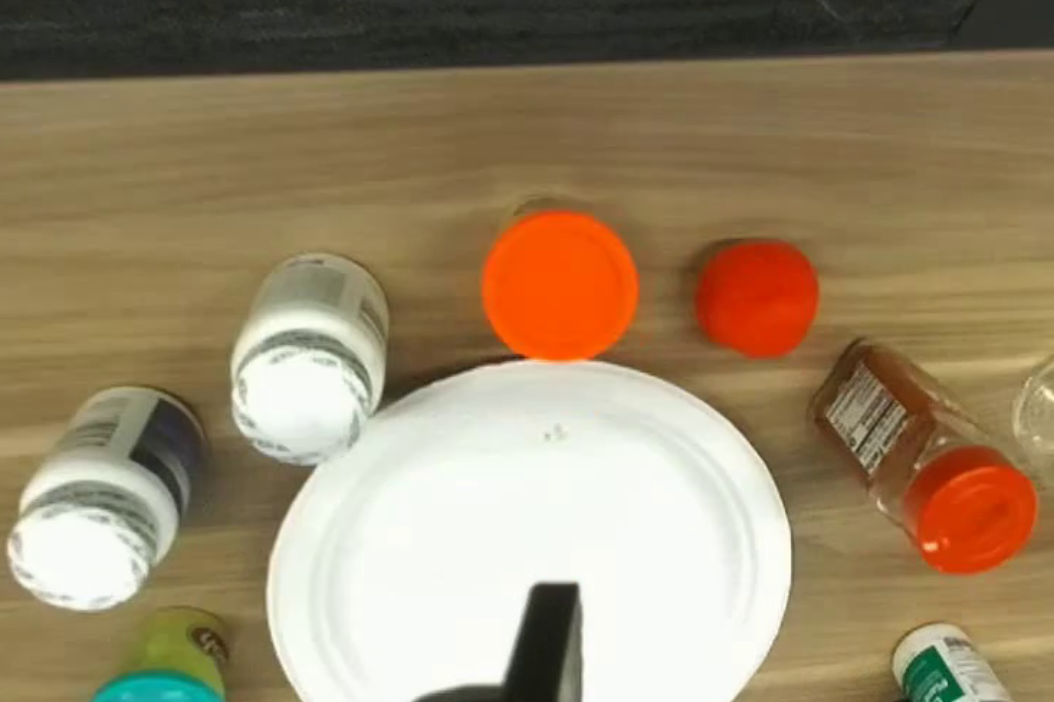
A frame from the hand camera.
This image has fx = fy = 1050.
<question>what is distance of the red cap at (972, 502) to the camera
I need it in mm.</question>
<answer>353 millimetres.</answer>
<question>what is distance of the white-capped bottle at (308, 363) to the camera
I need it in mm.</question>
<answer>310 millimetres.</answer>
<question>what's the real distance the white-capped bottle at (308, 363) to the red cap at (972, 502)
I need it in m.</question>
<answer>0.216 metres.</answer>
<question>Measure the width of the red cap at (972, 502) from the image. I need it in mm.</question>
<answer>42 millimetres.</answer>
